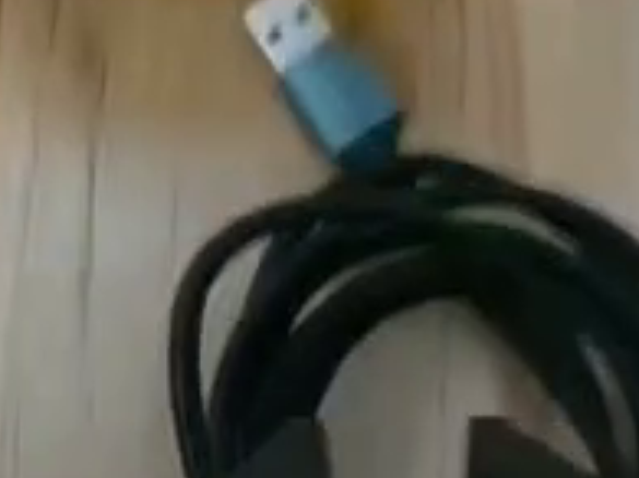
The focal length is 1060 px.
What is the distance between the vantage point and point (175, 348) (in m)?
0.171

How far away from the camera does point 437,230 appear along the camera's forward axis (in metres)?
0.181

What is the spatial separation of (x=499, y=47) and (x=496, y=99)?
0.45 inches

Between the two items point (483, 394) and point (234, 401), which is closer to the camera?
point (234, 401)

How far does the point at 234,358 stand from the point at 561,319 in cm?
5.8

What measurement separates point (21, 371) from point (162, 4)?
0.234 feet

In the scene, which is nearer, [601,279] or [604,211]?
[601,279]

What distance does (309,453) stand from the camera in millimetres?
95

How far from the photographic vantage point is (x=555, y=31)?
0.216 meters

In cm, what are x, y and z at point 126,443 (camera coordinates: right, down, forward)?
(-3.2, 3.4, 17.2)

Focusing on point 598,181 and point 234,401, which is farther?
point 598,181

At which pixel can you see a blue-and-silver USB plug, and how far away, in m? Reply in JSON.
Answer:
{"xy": [335, 93], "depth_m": 0.188}

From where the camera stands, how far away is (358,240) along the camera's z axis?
178 mm

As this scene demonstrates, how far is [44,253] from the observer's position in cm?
17.7

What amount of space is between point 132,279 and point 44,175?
0.023 meters

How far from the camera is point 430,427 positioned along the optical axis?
0.185 m

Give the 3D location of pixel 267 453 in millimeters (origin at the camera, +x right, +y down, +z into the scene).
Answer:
(-5, 19, 95)

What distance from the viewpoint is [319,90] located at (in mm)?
188
